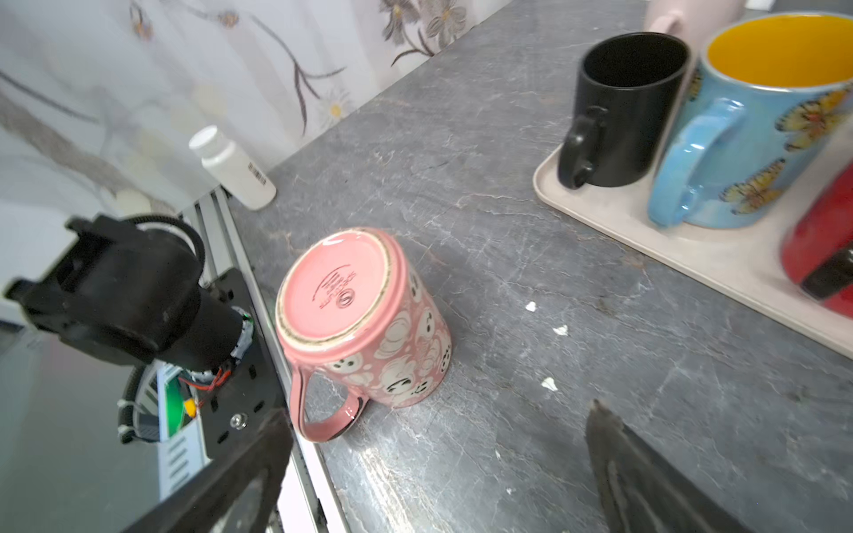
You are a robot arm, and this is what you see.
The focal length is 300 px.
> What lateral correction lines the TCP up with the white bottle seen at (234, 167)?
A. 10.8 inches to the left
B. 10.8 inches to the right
A
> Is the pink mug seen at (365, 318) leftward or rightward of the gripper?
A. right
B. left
B
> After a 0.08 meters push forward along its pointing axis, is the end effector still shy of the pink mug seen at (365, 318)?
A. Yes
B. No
B
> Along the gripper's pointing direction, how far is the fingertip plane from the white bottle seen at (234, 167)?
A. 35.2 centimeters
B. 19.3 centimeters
A
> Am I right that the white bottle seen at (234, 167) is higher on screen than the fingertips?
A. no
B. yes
B
